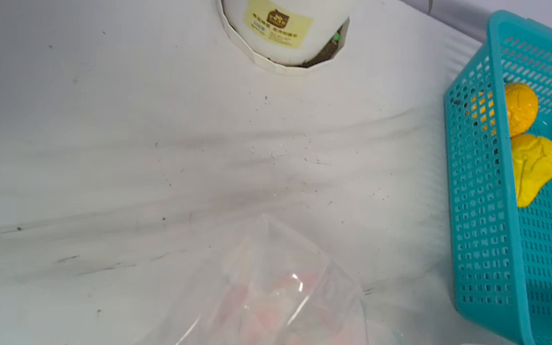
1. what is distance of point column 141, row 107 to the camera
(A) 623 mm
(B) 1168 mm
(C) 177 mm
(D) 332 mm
(D)
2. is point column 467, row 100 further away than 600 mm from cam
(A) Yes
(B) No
(B)
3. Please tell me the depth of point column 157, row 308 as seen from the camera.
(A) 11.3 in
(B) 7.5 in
(A)
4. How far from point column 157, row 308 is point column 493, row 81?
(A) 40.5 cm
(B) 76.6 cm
(A)
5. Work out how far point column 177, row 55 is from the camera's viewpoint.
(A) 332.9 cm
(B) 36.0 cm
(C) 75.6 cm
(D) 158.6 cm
(B)
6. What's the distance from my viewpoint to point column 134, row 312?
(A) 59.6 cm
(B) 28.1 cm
(B)
